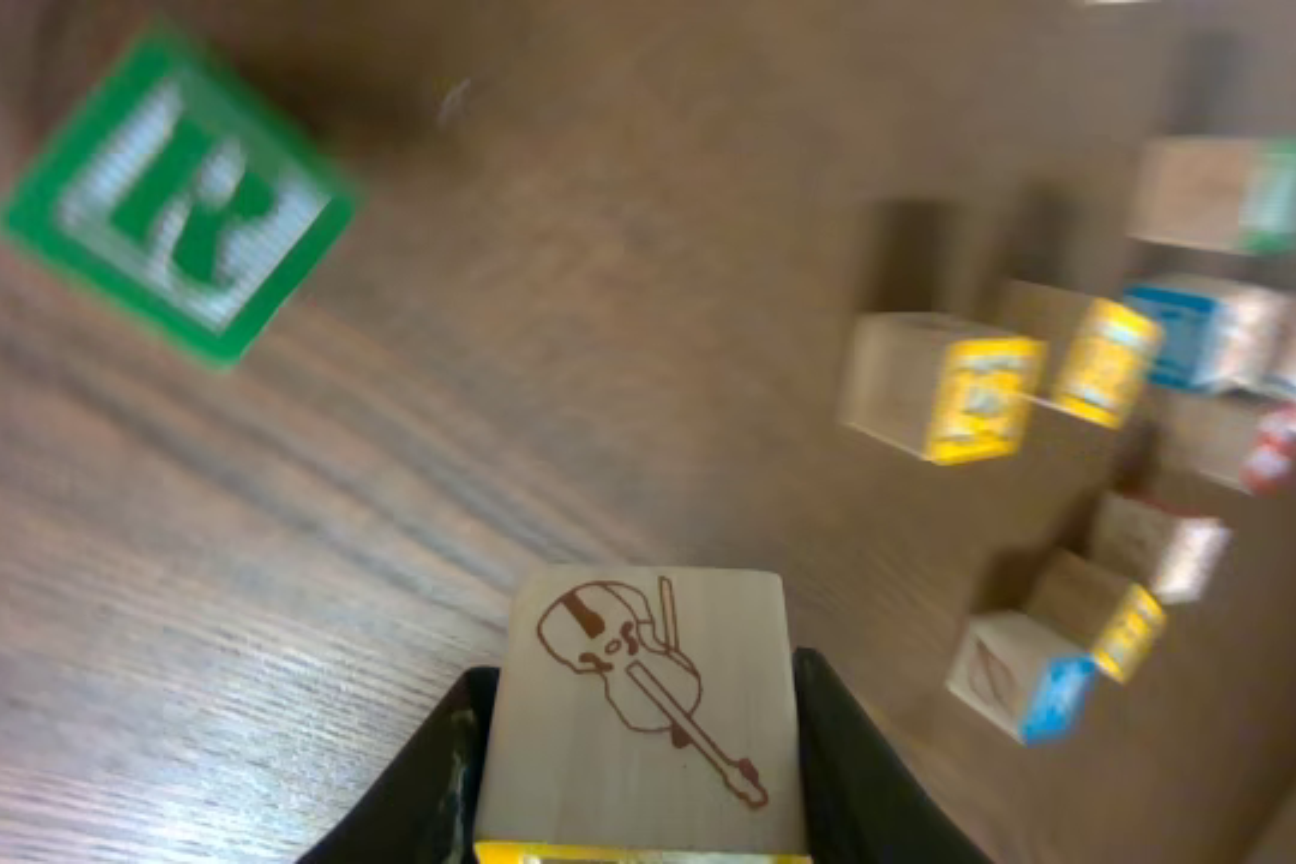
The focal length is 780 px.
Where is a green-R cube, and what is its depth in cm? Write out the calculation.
Pixel: (178, 202)
Edge pixels: (109, 296), (263, 103)
Apparent span = √((263 - 109)² + (296 - 103)²) = 247 px
Real span ≈ 3.0 cm
Distance from the camera = focal length · real span / apparent span = 780 · 3.0 / 247 = 9.5 cm
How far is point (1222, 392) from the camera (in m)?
0.295
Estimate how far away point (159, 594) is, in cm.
14.0
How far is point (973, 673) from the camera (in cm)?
28.3
